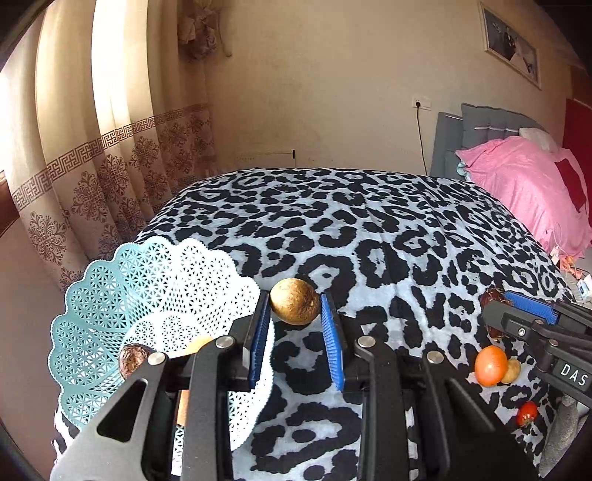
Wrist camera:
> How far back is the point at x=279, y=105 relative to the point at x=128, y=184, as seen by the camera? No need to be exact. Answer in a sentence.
The distance from the camera to the point at x=279, y=105 exceeds that to the point at x=128, y=184 by 73 cm.
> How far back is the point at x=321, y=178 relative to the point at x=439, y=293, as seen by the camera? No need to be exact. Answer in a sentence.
The distance from the camera to the point at x=321, y=178 exceeds that to the point at x=439, y=293 by 21 cm.
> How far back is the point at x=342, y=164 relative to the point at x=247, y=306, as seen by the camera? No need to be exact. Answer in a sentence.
The distance from the camera to the point at x=342, y=164 exceeds that to the point at x=247, y=306 by 138 cm.
